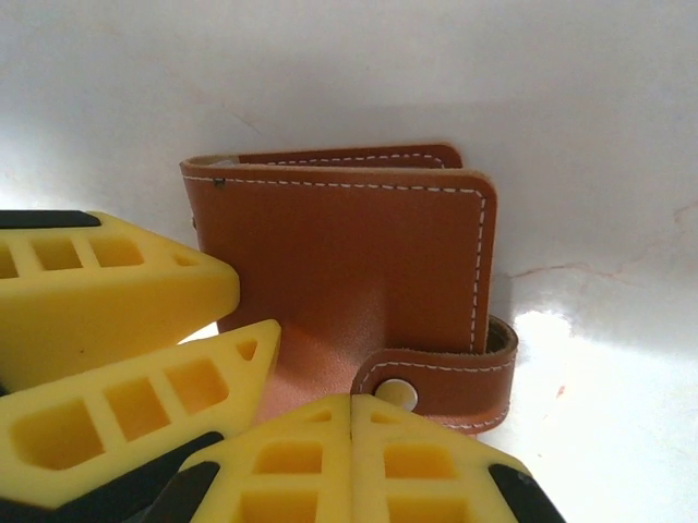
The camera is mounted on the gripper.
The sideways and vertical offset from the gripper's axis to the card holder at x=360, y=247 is 1 mm to the right and 33 mm up.
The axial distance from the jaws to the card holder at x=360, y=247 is 15 mm.
